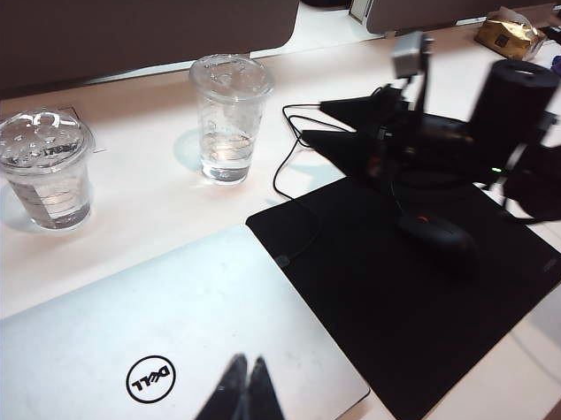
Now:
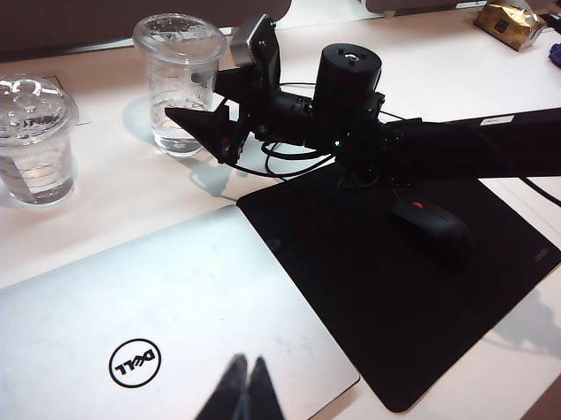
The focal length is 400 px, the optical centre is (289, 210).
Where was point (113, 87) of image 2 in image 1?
[127, 115]
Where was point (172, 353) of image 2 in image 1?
[185, 368]
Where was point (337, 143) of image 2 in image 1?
moved
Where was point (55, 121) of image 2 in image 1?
[73, 150]
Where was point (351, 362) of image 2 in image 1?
[361, 375]
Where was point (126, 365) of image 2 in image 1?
[142, 381]
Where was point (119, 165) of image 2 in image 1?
[132, 189]
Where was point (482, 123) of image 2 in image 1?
moved
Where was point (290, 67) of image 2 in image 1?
[294, 89]
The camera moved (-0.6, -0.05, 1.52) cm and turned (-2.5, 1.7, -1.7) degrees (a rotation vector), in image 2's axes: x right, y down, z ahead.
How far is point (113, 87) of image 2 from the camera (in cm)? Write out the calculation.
In image 1: (127, 115)
Lens distortion: small
Corrected for the turn = (127, 115) rotated by (2.5, -1.7, 1.7) degrees = (114, 90)
Disparity in y = 90 - 87 = 3 px, too small to triangulate
Depth ≈ 57.7 cm
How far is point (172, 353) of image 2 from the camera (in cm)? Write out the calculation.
In image 1: (185, 368)
Lens distortion: small
Corrected for the turn = (185, 368) rotated by (2.5, -1.7, 1.7) degrees = (170, 346)
Disparity in y = 346 - 353 = -7 px, too small to triangulate
Depth ≈ 34.5 cm
